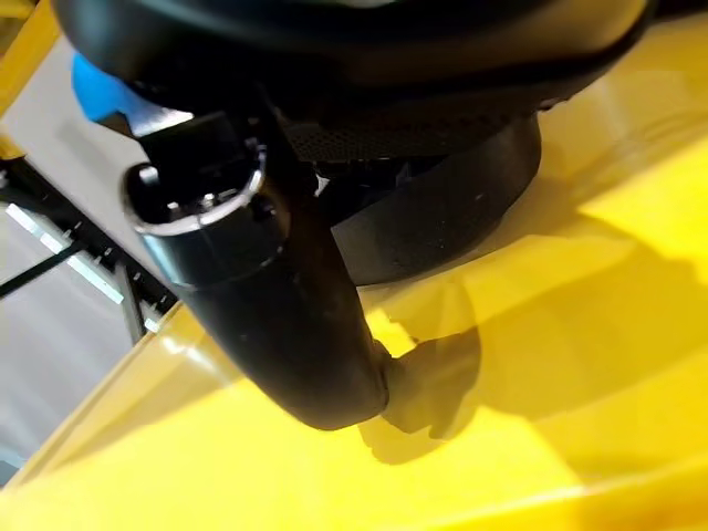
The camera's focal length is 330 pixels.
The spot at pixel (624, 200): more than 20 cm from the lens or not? No
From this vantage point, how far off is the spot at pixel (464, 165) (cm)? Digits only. 11.5
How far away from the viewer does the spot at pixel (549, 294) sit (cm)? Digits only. 9.7
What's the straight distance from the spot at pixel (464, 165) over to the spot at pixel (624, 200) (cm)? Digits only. 5.2
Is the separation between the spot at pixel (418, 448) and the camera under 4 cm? No
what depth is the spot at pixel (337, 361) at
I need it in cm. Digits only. 7.8
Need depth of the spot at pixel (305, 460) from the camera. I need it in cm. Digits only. 10.6
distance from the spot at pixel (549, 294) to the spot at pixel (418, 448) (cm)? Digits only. 5.7
